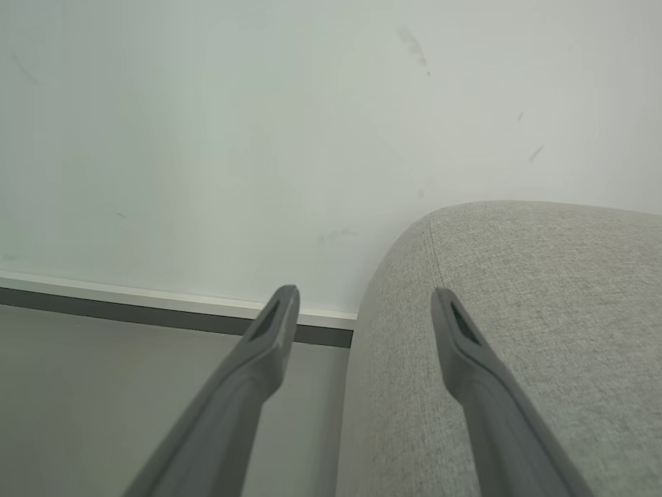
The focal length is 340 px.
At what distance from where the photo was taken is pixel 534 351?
11.9 centimetres

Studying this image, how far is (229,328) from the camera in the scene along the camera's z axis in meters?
0.550

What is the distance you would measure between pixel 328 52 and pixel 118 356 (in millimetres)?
495

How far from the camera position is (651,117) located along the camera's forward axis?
0.328 metres

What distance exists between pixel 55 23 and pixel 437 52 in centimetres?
39.1

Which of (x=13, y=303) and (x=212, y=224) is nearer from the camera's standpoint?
(x=212, y=224)

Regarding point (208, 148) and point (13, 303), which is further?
point (13, 303)

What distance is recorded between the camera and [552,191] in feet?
1.259

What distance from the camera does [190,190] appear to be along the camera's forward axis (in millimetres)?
445

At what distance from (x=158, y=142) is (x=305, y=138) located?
0.567 ft

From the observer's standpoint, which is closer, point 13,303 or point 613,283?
point 613,283

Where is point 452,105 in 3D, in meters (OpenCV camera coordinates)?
(0.130, -0.154, 0.357)

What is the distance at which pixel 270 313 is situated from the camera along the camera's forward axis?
0.303 ft

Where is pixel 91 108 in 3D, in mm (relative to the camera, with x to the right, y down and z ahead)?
(-270, -158, 408)

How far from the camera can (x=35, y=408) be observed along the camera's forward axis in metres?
0.423

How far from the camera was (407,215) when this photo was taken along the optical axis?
42.5cm

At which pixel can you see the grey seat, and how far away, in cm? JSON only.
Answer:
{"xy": [584, 311], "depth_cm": 12.9}

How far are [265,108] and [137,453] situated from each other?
0.423 meters
